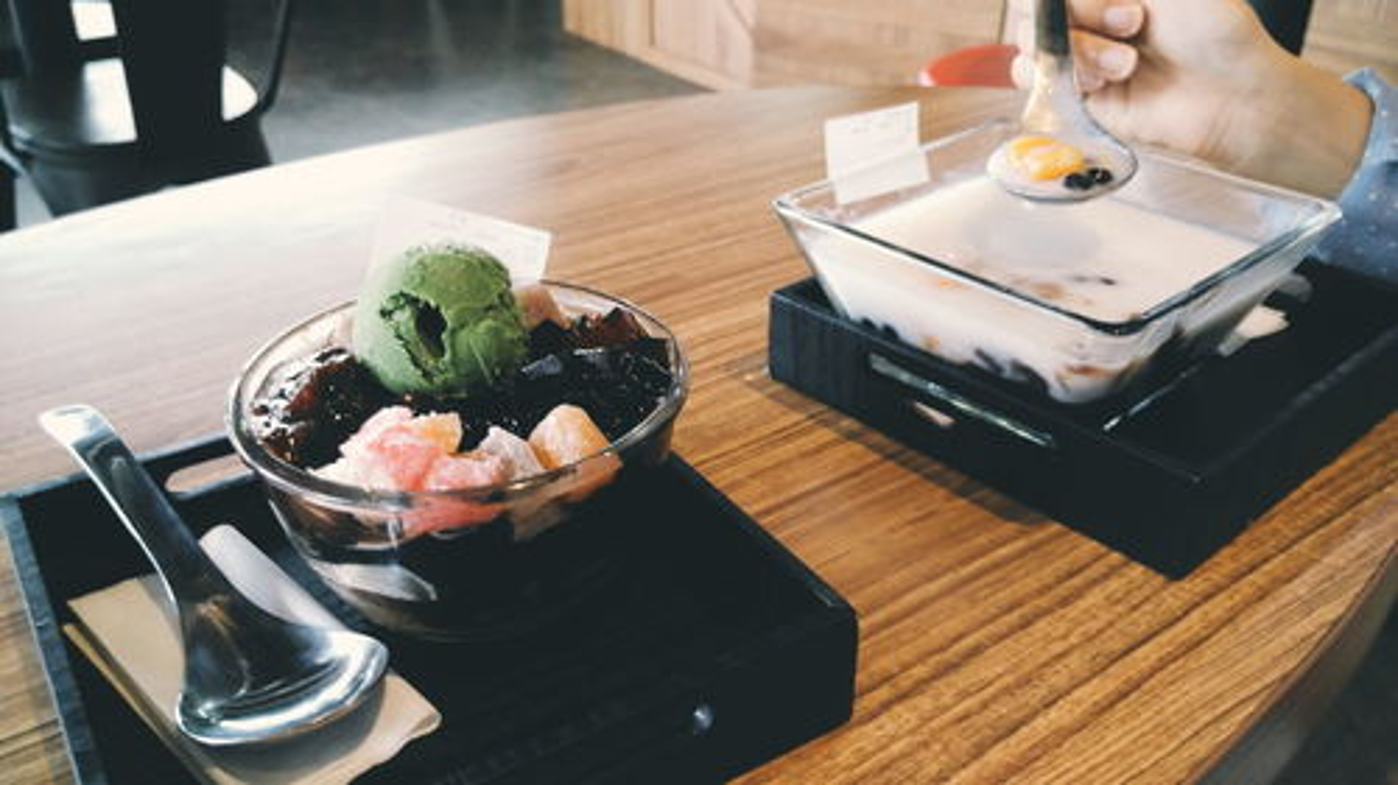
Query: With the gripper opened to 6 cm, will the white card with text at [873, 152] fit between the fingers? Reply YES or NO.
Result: YES.
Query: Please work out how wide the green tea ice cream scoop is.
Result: 5.5 cm.
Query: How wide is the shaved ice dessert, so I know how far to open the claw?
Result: 13.4 cm.
